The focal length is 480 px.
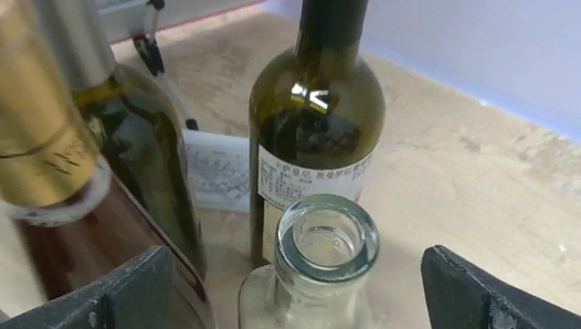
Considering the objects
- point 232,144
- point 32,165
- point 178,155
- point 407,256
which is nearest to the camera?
point 32,165

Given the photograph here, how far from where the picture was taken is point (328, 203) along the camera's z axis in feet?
0.485

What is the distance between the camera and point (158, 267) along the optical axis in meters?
0.135

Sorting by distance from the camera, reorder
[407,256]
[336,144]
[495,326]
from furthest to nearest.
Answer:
[407,256] → [336,144] → [495,326]

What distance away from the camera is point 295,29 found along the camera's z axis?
1.961 feet

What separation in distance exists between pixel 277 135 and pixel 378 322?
210 millimetres

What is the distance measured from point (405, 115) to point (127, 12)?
29.0cm

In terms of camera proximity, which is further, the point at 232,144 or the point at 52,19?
the point at 232,144

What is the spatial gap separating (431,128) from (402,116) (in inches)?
1.30

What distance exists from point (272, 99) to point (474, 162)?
315mm

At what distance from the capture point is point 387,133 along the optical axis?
50.3 centimetres

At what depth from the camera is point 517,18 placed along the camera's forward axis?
0.467 metres

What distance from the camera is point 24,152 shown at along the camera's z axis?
0.379 ft

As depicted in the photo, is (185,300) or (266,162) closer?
(185,300)

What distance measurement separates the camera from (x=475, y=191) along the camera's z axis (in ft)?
1.520

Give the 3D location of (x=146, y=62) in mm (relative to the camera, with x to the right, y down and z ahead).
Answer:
(-156, -110, 534)

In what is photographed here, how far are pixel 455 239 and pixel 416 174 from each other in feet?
0.248

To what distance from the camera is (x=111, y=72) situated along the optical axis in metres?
0.216

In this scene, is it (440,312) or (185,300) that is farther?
(185,300)

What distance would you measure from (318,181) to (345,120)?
0.038 meters

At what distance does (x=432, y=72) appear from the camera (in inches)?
21.91

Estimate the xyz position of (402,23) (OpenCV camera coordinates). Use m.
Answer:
(0.123, -0.153, 0.537)

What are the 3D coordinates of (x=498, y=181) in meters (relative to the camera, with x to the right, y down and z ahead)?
(0.208, 0.017, 0.473)
